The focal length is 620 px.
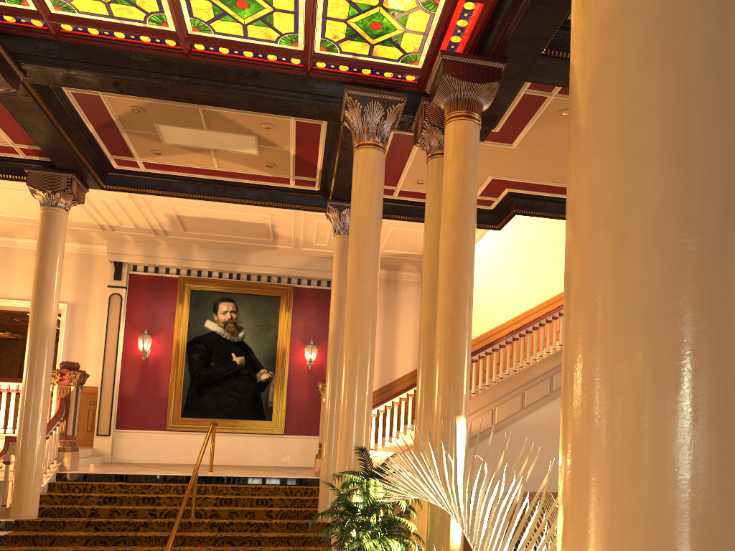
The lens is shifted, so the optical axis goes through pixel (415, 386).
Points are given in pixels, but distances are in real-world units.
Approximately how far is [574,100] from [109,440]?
14.1m

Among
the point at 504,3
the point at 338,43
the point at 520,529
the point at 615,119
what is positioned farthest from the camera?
the point at 338,43

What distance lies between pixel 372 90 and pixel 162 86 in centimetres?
226

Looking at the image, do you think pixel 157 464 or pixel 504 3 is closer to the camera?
pixel 504 3

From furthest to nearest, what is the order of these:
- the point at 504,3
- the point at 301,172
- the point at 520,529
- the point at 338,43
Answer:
the point at 301,172 → the point at 338,43 → the point at 504,3 → the point at 520,529

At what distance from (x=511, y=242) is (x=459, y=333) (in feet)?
35.2

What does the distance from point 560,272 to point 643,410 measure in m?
15.8

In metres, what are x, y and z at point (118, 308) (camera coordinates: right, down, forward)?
(-6.55, -1.72, 13.63)

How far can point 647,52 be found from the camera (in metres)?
1.03

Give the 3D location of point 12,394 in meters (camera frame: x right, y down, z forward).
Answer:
(-6.45, 0.12, 9.97)

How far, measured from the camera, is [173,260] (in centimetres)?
1368

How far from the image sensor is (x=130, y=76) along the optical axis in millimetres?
6545

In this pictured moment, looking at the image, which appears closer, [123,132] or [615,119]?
[615,119]

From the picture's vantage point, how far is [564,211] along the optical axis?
10200 millimetres

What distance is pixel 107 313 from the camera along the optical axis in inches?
535

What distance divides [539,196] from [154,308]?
8791 millimetres

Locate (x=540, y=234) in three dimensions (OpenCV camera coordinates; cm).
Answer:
(313, -391, 1610)

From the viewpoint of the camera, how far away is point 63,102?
7.58m

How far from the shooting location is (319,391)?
1081 centimetres

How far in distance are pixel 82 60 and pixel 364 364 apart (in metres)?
4.29

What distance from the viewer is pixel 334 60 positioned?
21.5 feet

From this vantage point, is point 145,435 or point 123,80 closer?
point 123,80

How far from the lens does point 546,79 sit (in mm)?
6334
